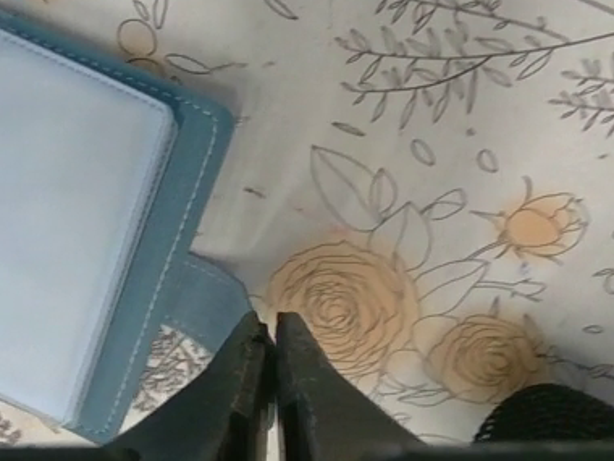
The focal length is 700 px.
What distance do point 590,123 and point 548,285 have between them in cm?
4.1

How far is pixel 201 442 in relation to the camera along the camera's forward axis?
0.08 metres

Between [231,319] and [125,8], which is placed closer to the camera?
[125,8]

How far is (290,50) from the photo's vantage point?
0.544 ft

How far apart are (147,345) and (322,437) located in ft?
0.40

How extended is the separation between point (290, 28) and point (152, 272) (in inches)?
2.86

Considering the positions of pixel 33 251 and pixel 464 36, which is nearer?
pixel 464 36

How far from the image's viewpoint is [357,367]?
19.1 cm

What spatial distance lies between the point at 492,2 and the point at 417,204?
0.05 meters

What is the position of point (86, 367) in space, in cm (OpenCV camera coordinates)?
(-6.4, 4.0, 19.8)

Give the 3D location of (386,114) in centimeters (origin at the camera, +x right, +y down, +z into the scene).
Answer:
(1.9, -2.8, 16.9)

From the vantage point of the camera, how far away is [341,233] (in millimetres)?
179

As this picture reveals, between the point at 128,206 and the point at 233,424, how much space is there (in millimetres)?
102

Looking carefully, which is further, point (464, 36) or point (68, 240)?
point (68, 240)

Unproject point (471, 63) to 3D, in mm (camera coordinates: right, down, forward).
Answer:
(38, -38, 164)

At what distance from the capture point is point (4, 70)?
0.564ft

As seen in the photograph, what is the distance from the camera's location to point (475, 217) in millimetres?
175

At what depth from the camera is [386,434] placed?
0.282 ft

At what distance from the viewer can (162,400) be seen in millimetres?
198

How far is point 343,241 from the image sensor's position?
0.590 ft

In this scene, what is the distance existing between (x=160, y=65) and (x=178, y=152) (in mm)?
22
